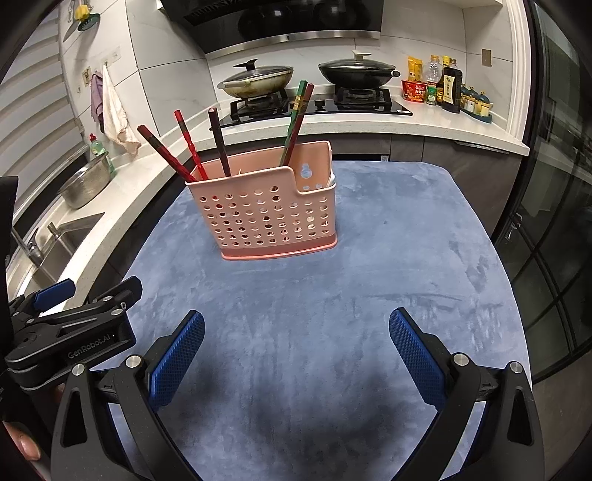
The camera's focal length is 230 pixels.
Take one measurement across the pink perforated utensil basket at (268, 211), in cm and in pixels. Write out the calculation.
Real size ≈ 16.0 cm
Opposite edges: (256, 150), (271, 258)
Size in the image = √((271 - 256)² + (258 - 150)²) = 109 px
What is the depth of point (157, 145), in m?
0.212
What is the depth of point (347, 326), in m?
0.261
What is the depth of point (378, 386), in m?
0.205
